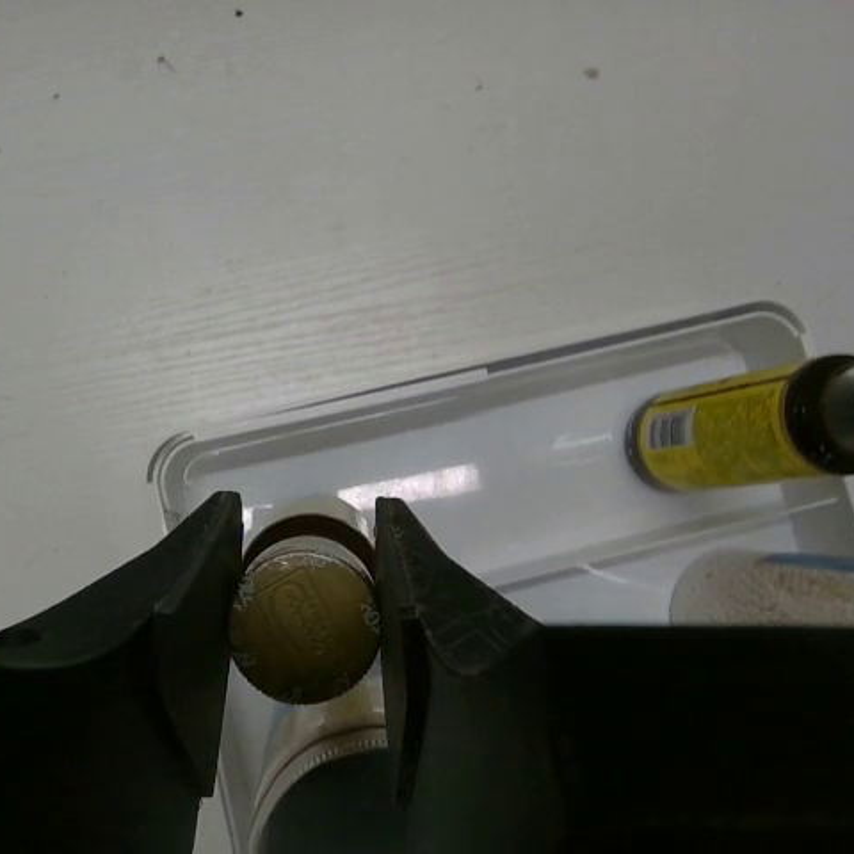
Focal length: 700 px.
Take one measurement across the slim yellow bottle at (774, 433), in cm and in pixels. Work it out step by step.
Physical size: about 3.5 cm
Endpoints: (768, 371), (779, 479)
Apparent size = sqrt((779 - 768)^2 + (479 - 371)^2) = 109 px
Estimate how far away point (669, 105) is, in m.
0.335
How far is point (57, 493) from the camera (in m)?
0.309
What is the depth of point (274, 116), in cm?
33.1
